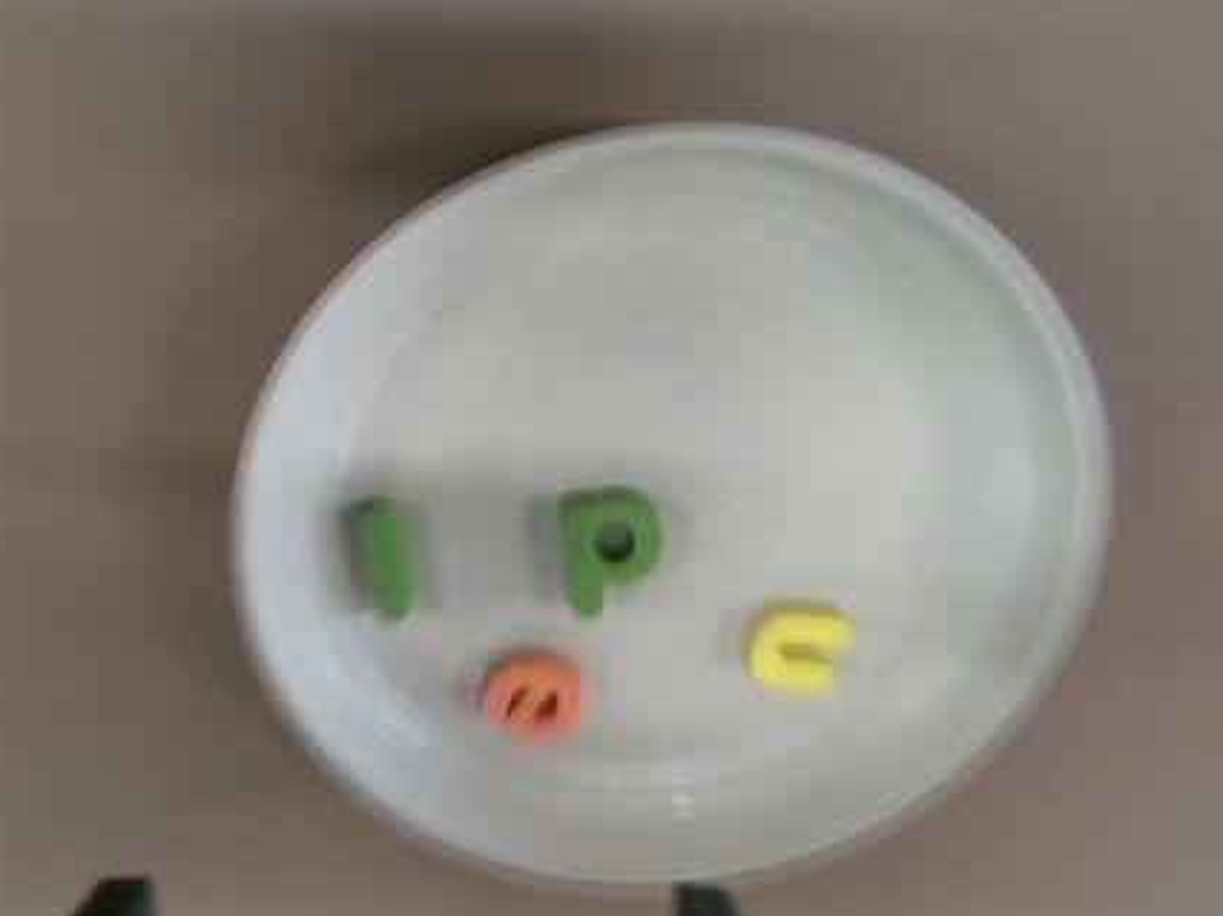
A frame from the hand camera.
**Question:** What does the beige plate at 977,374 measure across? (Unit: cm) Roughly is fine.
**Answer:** 20

